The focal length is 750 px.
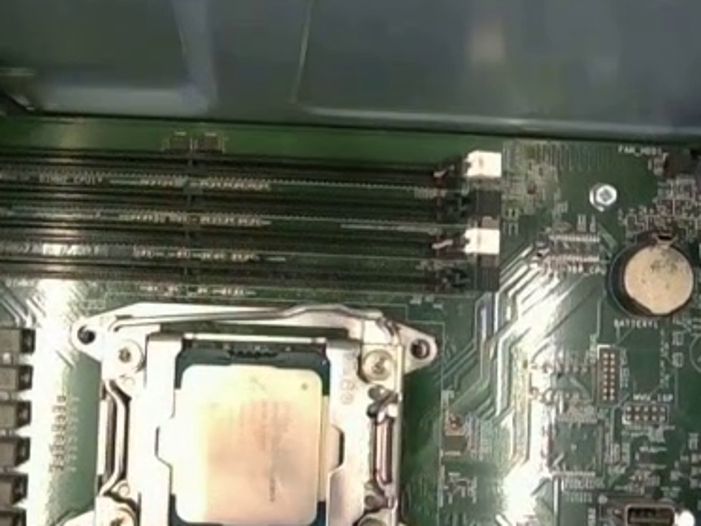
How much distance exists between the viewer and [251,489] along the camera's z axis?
0.196 meters

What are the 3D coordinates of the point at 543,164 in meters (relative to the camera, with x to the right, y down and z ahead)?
(0.055, -0.028, 0.226)

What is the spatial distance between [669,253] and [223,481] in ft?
0.459

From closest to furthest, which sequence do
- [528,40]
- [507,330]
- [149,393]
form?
[528,40]
[149,393]
[507,330]

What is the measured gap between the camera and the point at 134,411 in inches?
7.75

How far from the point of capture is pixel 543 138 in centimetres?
22.7

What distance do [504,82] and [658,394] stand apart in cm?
10.1

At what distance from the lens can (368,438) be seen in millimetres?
203

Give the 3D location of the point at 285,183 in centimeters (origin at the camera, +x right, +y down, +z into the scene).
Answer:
(-1.9, -2.2, 21.4)

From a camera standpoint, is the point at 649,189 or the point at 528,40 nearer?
the point at 528,40

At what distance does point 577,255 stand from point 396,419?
0.071 meters

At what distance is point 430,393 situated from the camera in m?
0.214

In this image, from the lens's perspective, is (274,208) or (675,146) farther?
(675,146)

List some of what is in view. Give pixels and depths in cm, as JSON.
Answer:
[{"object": "lowered cpu cover", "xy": [372, 442], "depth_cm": 20.4}]

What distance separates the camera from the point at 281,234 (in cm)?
21.1

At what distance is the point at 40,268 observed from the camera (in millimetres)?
203

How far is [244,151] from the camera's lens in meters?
0.214
